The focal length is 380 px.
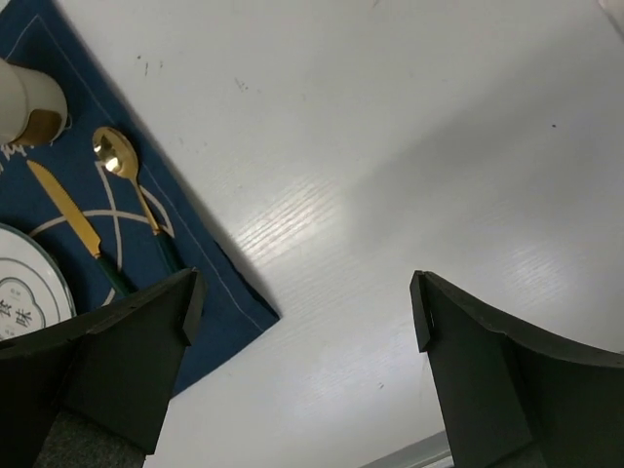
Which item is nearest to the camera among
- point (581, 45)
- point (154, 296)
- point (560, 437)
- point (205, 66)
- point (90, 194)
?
point (560, 437)

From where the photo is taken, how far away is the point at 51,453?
0.243ft

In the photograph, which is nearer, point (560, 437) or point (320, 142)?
point (560, 437)

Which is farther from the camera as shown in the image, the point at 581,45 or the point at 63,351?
the point at 581,45

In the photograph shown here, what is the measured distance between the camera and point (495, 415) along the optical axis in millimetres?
84

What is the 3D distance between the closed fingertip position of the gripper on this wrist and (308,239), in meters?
0.170

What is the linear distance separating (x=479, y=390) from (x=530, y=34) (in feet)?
0.870

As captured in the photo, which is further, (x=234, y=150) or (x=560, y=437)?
(x=234, y=150)

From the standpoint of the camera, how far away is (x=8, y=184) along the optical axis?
36.7 centimetres

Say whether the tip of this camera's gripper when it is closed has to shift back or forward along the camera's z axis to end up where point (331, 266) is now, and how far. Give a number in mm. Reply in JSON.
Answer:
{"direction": "forward", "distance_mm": 169}

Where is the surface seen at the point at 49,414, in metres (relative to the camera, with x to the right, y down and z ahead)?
(-0.051, 0.034, 0.071)

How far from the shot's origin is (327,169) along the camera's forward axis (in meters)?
0.305

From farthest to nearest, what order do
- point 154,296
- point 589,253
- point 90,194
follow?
1. point 90,194
2. point 589,253
3. point 154,296

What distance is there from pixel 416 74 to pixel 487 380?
244mm

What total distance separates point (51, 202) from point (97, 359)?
348 millimetres

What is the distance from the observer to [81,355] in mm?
80

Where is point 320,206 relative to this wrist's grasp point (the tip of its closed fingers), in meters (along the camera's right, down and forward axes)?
(0.005, -0.039, 0.163)

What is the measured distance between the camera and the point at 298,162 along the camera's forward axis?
1.014 ft

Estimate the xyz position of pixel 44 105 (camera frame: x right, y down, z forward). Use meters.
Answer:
(-0.231, -0.105, 0.316)

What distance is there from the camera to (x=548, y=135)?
26.9cm

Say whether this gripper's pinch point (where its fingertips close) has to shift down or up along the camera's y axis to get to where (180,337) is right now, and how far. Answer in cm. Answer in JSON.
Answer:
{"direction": "down", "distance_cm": 1.8}

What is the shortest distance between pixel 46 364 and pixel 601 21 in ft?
1.118

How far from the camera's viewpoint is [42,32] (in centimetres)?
33.1

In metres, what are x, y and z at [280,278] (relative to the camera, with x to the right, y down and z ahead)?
(-0.035, 0.041, 0.330)

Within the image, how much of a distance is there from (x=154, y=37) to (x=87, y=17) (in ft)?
0.218

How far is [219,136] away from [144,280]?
15.1cm

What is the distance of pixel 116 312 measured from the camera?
0.328ft
